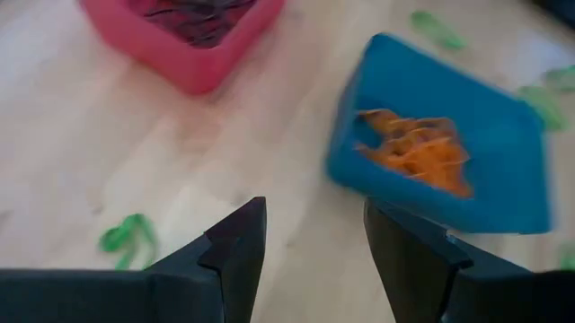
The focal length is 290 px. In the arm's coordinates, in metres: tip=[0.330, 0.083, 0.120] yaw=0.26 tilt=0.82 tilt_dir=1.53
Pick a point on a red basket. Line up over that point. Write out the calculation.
Red basket: pixel (194, 66)
Spot straight below the gripper: (254, 256)
Error right in the picture ≈ -0.059 m
Error up in the picture ≈ 0.120 m
Picture right, in the arm's axes = (cos(yaw), sin(yaw)) = (cos(0.26), sin(0.26)) = (0.966, 0.257)
Picture up, in the arm's axes = (-sin(yaw), cos(yaw)) = (-0.257, 0.966)
Move = error right × picture right + error up × picture up = -0.059 × (0.966, 0.257) + 0.120 × (-0.257, 0.966) = (-0.088, 0.101) m
Target = tip + move = (0.330, 0.083) + (-0.088, 0.101) = (0.242, 0.184) m
Length of the move = √((-0.088)² + 0.101²) = 0.134 m
Lined up to begin with (within 0.02 m)? 0.134 ≥ 0.02, so no
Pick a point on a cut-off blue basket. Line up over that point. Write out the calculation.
Cut-off blue basket: pixel (402, 82)
Spot straight below the gripper: (254, 256)
Error right in the picture ≈ 0.129 m
Error up in the picture ≈ 0.162 m
Picture right, in the arm's axes = (cos(yaw), sin(yaw)) = (cos(0.26), sin(0.26)) = (0.966, 0.257)
Picture up, in the arm's axes = (-sin(yaw), cos(yaw)) = (-0.257, 0.966)
Move = error right × picture right + error up × picture up = 0.129 × (0.966, 0.257) + 0.162 × (-0.257, 0.966) = (0.083, 0.190) m
Target = tip + move = (0.330, 0.083) + (0.083, 0.190) = (0.413, 0.273) m
Length of the move = √(0.083² + 0.190²) = 0.207 m
Lined up to begin with (within 0.02 m)? 0.207 ≥ 0.02, so no
